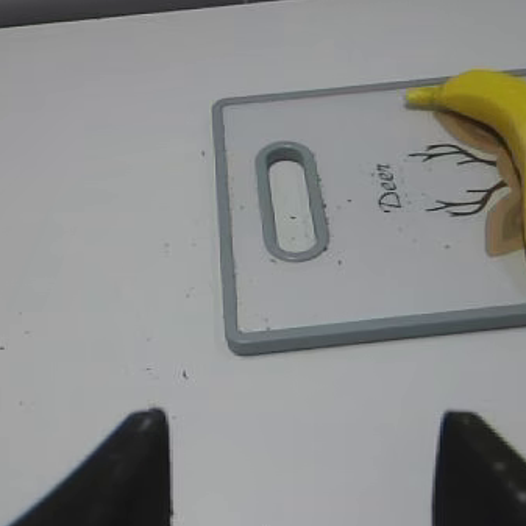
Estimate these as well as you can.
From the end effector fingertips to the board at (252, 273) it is 0.33 meters.
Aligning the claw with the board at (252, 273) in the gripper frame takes 0.03 meters to the left and 0.09 meters down.
